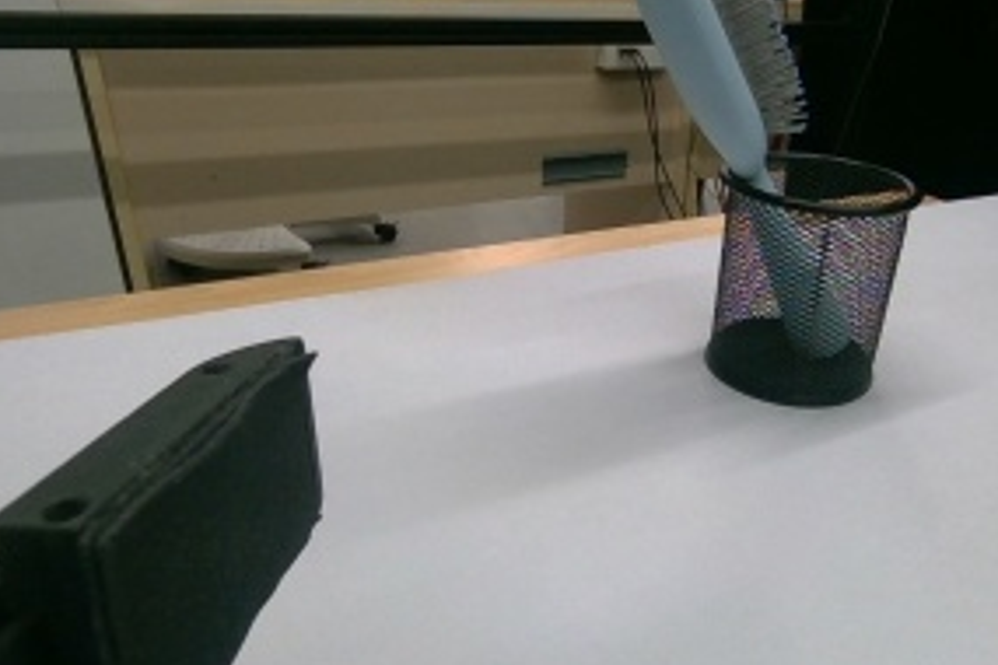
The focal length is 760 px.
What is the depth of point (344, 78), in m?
1.364
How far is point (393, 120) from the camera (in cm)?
144.0
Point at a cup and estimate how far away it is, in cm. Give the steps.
Position in the image: (814, 236)
Endpoints: (720, 271), (891, 288)
Size in the image = √((891 - 720)² + (288 - 271)²) = 172 px
True size ≈ 7.6 cm
Distance from the camera = focal length × true size / size in the image = 760 × 7.6 / 172 = 33.6 cm
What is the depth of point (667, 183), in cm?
178.3
